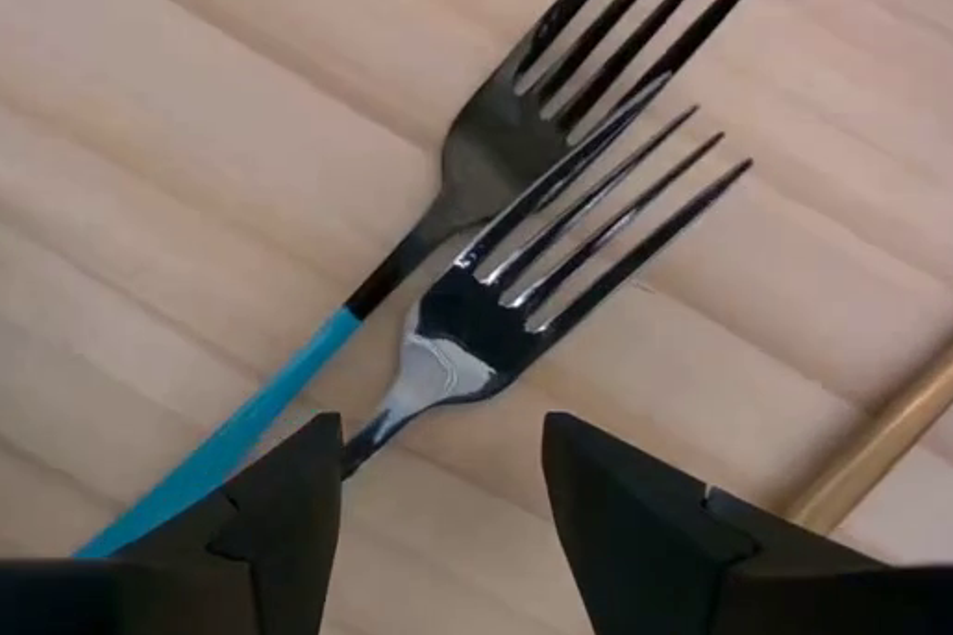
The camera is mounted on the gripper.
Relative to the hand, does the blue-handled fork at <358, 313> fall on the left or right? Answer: Left.
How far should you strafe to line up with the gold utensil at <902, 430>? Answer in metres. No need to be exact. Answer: Right by 0.09 m.
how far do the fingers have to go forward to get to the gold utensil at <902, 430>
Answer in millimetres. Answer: 7 mm.
